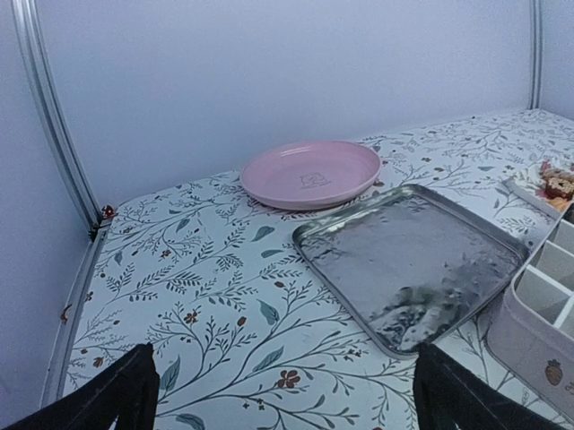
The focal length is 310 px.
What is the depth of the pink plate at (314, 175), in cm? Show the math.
Physical size: about 19.0 cm
Edges: (241, 181), (379, 169)
Apparent size = sqrt((379 - 241)^2 + (181 - 169)^2) = 139 px
Depth = focal length * physical size / apparent size = 310 * 19.0 / 139 = 42.4 cm
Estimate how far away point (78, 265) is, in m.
0.395
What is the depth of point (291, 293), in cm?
26.0
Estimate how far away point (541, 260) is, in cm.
18.8
